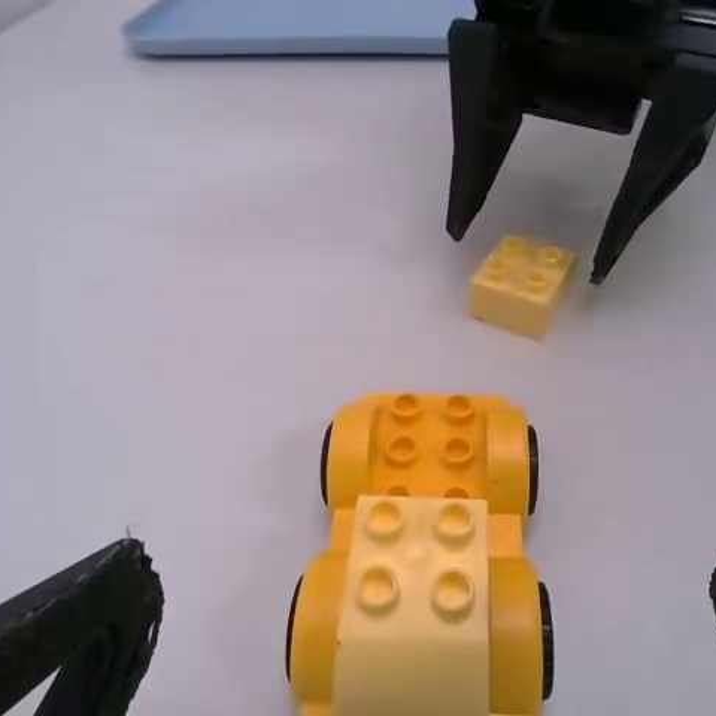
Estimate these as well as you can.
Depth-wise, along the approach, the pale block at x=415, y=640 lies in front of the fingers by 0.013 m.
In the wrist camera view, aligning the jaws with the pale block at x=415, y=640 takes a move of 0.003 m to the left and 0.032 m down.
